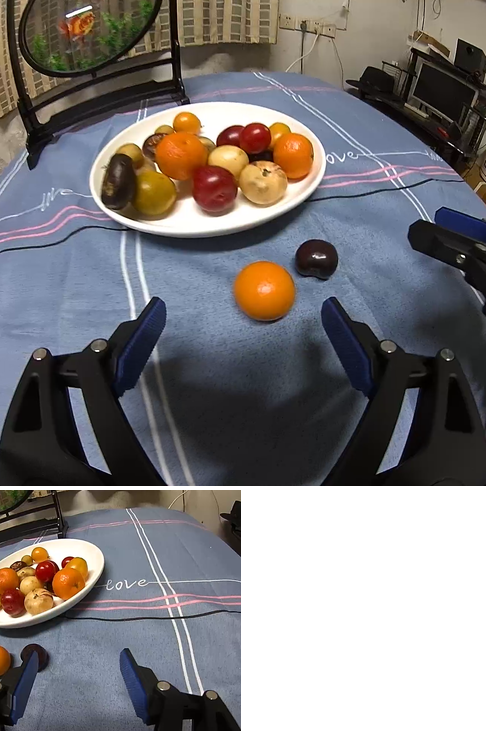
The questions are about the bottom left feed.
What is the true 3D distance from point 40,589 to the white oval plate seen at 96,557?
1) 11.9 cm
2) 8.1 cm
1
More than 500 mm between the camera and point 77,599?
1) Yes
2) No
2
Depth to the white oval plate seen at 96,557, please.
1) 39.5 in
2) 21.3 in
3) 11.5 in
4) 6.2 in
3
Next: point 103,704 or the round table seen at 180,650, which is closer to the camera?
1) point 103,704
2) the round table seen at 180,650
1
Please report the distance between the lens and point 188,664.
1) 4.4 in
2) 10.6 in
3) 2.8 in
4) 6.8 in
4
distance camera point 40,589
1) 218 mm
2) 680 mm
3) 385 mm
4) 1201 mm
1
